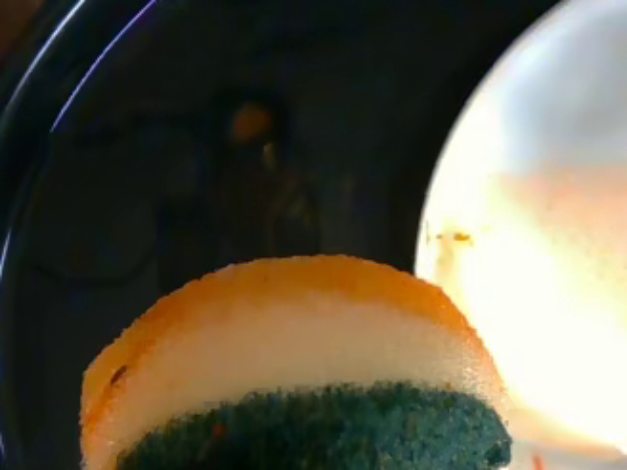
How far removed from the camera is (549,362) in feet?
0.732

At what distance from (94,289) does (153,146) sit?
0.163 feet

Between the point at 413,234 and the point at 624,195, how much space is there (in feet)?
0.247

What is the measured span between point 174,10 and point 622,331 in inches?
7.43

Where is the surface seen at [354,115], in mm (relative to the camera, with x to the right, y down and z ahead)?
(13, -38, 200)

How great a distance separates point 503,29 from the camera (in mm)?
200

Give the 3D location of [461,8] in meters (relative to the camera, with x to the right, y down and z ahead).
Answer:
(0.046, -0.071, 0.198)

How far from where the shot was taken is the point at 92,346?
0.199 meters

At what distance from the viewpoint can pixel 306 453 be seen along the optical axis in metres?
0.065

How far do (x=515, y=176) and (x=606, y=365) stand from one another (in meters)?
0.081

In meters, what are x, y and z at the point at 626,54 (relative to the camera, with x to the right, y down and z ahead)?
(0.100, -0.058, 0.201)

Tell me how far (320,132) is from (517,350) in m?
0.104

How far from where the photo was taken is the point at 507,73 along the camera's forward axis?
0.196 m

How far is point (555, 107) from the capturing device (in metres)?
0.204

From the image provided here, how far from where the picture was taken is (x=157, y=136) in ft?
0.633

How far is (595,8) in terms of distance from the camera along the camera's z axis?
0.192 meters

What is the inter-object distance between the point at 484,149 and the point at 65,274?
0.141 m

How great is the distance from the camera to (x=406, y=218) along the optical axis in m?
0.208
